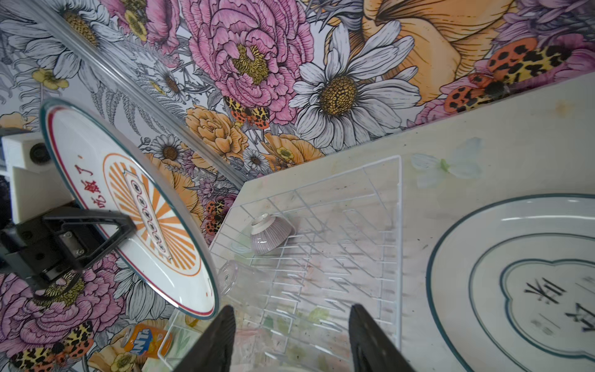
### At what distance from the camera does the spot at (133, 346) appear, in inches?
The camera is 21.4 inches from the spot at (133, 346).

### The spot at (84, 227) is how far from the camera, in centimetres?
Approximately 23.1 centimetres.

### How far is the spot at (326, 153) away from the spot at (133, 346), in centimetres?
roughly 72.6 centimetres

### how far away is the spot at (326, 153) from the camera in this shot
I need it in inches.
It's 25.8 inches away.

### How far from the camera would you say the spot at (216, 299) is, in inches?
Looks like 6.4 inches.

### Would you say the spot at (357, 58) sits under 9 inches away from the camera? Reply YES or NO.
NO.

